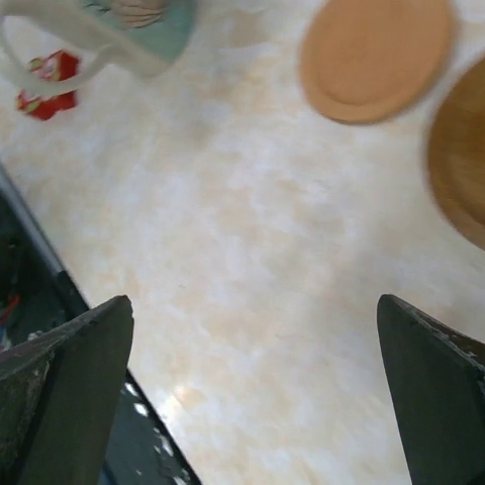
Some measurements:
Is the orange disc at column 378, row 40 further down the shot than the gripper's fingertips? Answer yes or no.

No.

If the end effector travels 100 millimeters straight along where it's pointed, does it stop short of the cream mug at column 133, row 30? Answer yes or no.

Yes.

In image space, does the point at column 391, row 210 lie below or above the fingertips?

Above.

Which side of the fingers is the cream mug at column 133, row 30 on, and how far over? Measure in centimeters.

Left 8.6 centimeters.

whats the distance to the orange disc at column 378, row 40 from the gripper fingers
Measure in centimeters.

Approx. 17.9 centimeters.

